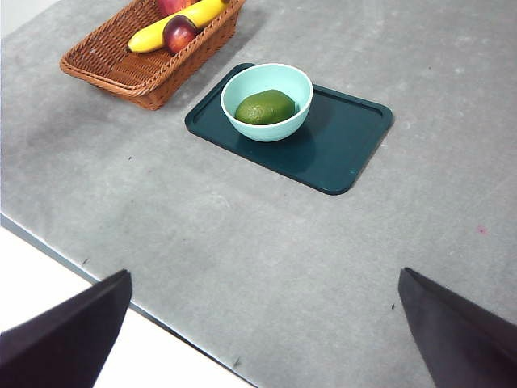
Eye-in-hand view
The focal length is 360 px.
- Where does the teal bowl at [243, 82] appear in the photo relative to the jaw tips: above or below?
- above
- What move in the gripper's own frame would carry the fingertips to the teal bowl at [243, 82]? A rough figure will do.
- 30 millimetres left; 33 millimetres up; 421 millimetres forward
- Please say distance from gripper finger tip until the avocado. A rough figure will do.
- about 372 millimetres
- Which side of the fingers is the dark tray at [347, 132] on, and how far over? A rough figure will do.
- 112 millimetres right
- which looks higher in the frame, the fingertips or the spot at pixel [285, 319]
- the fingertips
